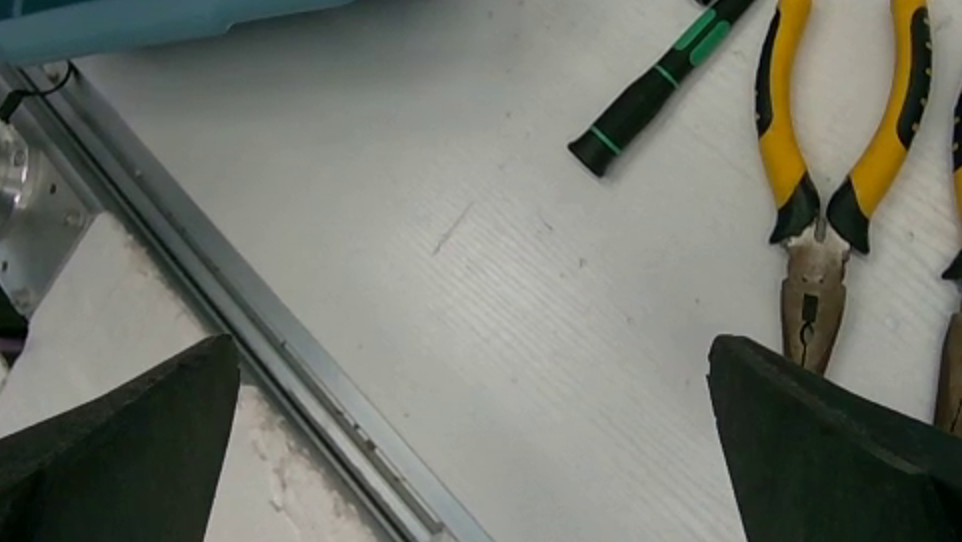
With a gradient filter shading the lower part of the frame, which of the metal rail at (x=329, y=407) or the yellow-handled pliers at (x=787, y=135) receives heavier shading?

The metal rail

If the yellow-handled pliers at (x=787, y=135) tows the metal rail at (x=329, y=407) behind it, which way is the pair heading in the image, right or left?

Right

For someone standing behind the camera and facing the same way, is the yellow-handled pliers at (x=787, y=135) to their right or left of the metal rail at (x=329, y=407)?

Right

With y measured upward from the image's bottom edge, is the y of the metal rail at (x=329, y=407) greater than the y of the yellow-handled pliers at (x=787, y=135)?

No

